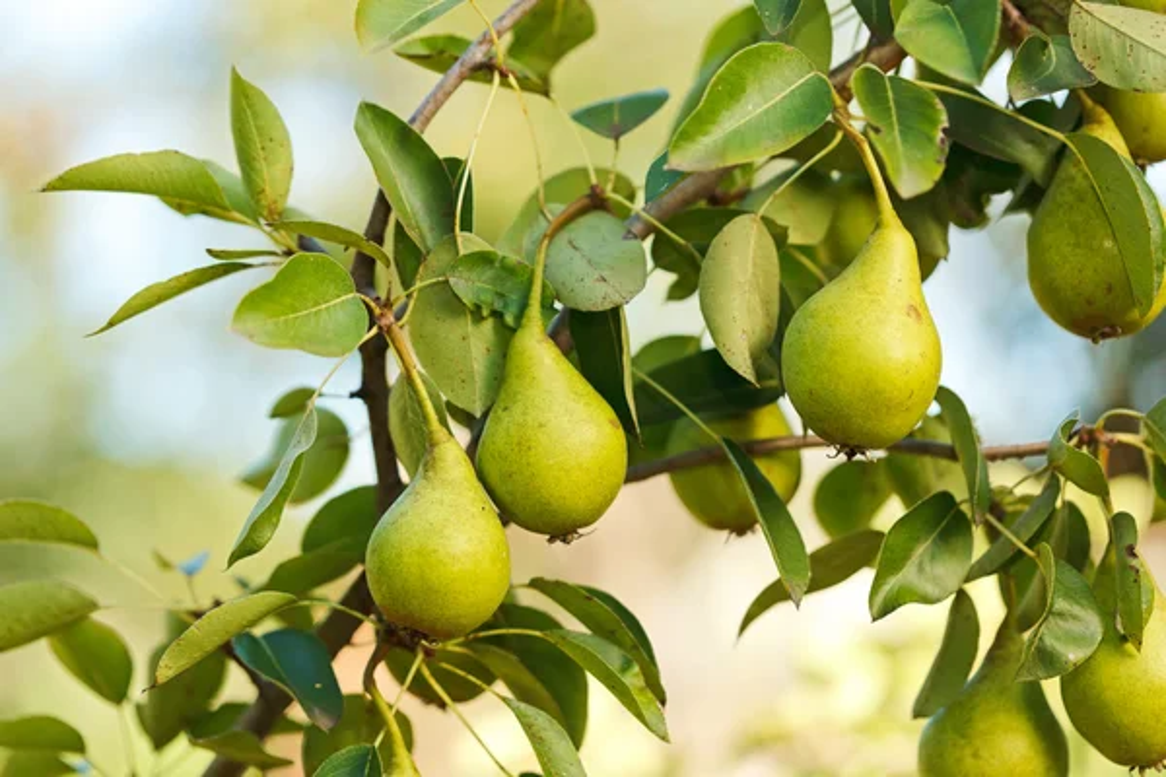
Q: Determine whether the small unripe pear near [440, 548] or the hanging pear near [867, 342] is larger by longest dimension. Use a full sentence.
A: Setting the small unripe pear near [440, 548] against the hanging pear near [867, 342], the bigger one is the hanging pear.
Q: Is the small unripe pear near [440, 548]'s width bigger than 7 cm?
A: No
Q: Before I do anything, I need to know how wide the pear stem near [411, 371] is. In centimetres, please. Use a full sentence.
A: The pear stem near [411, 371] is roughly 0.6 cm across.
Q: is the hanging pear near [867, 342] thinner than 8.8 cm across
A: Yes
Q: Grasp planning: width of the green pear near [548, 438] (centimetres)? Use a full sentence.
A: The green pear near [548, 438] has a width of 5.6 cm.
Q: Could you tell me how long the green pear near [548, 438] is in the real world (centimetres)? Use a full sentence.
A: At its longest, the green pear near [548, 438] measures roughly 11.3 cm.
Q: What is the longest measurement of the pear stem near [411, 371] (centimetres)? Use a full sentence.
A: In the real world, the longest dimension of the pear stem near [411, 371] is about 5.8 cm.
